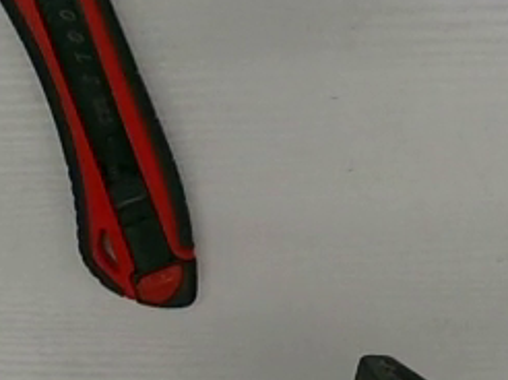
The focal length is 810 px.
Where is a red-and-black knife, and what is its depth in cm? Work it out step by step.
Pixel: (89, 102)
Endpoints: (41, 86), (134, 56)
Apparent size = √((134 − 41)² + (86 − 56)²) = 98 px
Real size ≈ 3.1 cm
Distance = focal length × real size ÷ apparent size = 810 × 3.1 ÷ 98 = 25.6 cm
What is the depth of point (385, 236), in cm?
29.5
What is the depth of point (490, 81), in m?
0.281
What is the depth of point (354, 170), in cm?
28.8
